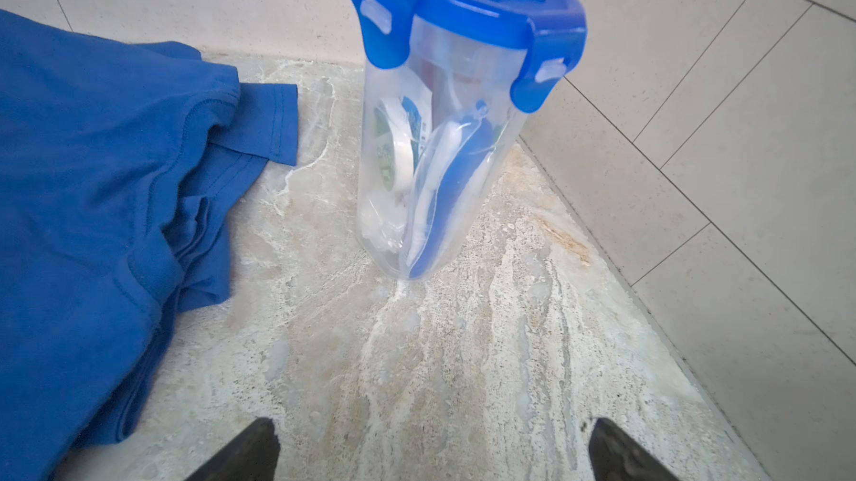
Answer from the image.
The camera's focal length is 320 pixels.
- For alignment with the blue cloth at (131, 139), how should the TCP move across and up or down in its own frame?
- left: 18.9 centimeters and up: 5.6 centimeters
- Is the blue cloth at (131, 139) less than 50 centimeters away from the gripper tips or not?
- yes
